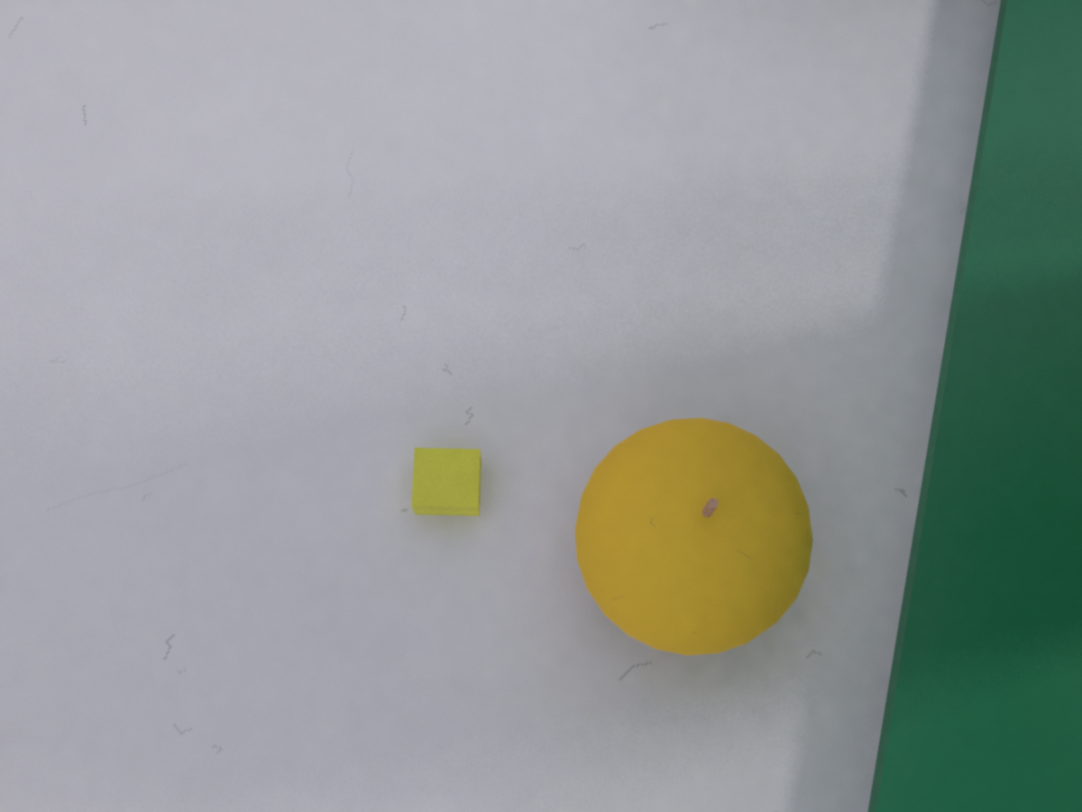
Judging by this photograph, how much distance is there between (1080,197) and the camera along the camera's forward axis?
1.268 ft

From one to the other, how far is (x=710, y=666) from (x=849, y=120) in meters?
0.18

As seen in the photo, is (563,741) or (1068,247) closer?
(563,741)

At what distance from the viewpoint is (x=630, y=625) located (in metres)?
0.32

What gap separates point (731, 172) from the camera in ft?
1.30

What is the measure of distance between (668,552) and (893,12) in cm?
21.3

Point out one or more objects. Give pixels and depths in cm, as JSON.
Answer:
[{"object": "block", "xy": [446, 482], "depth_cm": 35.5}]

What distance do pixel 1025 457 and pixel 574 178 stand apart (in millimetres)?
157

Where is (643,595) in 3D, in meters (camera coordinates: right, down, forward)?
(0.025, 0.046, 0.311)

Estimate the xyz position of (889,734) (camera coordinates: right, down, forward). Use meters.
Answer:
(0.093, 0.088, 0.340)

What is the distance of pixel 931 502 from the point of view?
14.11 inches

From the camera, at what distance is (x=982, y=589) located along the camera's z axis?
351 mm

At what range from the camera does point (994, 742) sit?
0.34 m

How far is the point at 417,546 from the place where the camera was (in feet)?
1.19

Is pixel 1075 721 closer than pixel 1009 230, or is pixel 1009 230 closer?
pixel 1075 721

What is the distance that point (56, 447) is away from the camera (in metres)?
0.37

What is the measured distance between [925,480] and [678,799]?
11.4 centimetres
